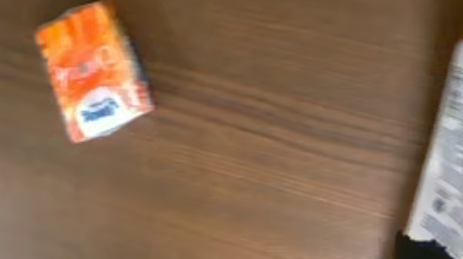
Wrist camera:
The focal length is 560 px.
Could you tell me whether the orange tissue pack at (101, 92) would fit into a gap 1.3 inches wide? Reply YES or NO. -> NO
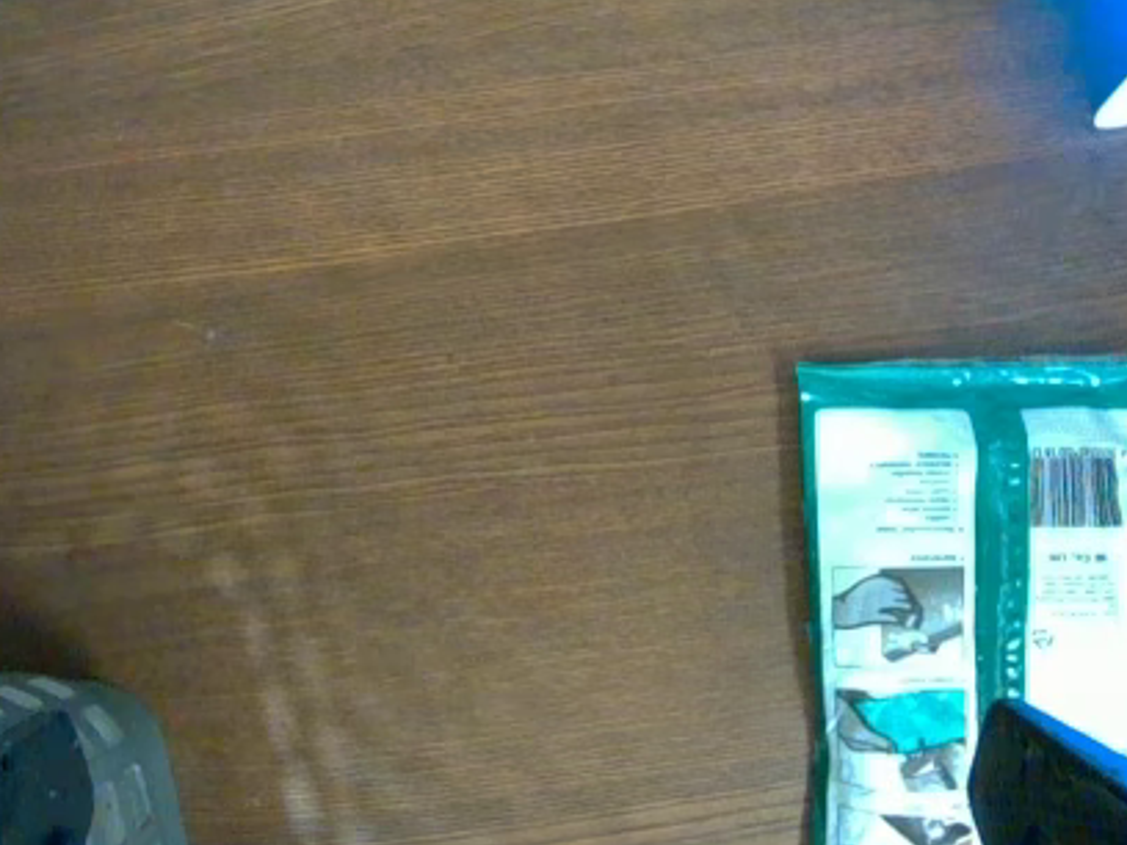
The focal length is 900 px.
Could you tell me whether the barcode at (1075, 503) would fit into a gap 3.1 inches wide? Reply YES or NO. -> YES
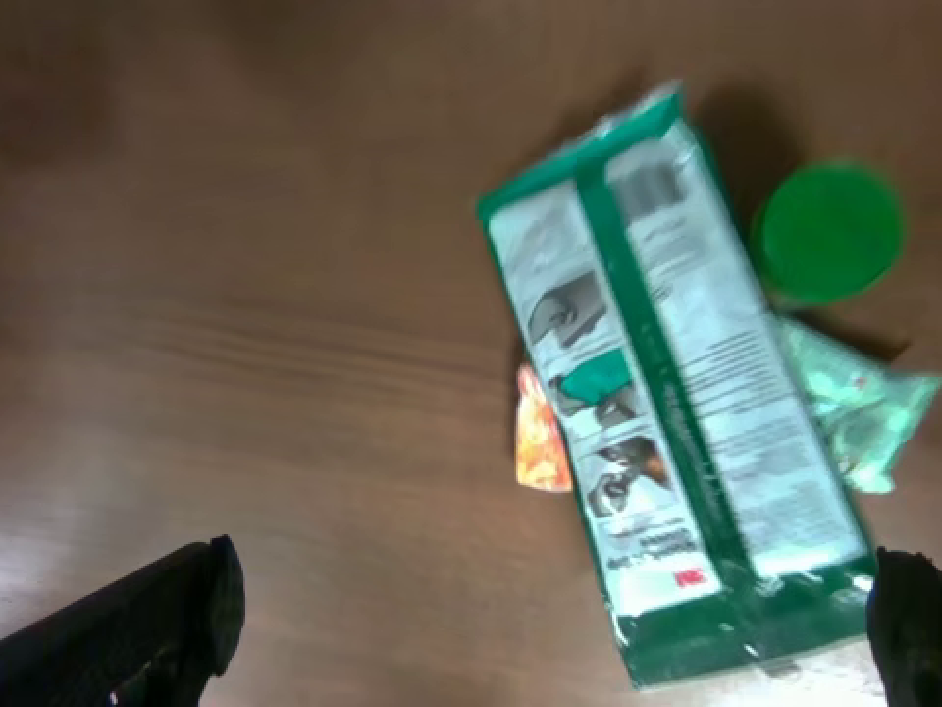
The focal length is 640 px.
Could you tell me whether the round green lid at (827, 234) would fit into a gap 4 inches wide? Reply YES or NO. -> YES
